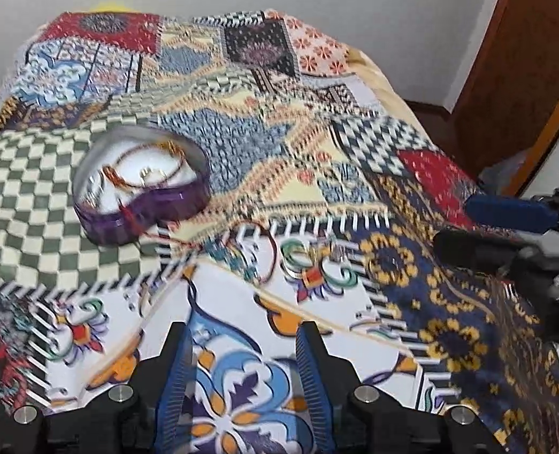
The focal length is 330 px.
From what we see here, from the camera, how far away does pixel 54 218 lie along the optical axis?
0.676 feet

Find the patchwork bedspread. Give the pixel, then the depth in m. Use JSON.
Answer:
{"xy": [352, 160], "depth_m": 0.299}

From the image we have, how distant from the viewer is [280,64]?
62.0 centimetres

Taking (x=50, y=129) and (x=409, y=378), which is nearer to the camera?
(x=409, y=378)

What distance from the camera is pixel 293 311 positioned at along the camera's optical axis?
165mm

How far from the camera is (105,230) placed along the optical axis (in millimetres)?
196

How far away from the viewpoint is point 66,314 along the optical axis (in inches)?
6.32

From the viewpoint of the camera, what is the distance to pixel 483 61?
156.7cm

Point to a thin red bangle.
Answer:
(261, 251)

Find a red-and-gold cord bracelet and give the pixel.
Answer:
[148, 160]

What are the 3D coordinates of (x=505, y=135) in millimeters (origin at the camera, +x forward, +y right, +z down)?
(1508, 1303, -538)

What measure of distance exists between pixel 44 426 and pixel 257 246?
0.487 feet

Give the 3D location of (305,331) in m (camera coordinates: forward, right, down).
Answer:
(0.114, 0.010, 0.037)

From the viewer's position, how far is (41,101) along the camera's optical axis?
0.345 metres

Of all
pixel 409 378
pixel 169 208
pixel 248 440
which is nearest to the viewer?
pixel 248 440

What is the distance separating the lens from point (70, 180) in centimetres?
23.1

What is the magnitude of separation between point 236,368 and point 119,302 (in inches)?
3.47

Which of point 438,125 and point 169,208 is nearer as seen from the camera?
point 169,208

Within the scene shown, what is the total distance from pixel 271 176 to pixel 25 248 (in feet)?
0.610

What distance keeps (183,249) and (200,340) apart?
0.256ft
